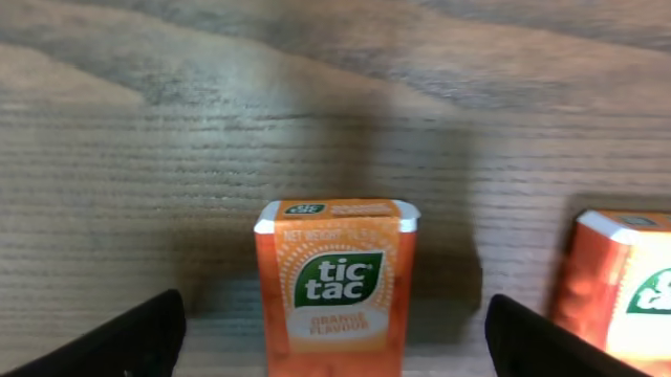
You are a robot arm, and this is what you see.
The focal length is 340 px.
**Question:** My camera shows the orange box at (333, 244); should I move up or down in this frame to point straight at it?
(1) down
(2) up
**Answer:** (2)

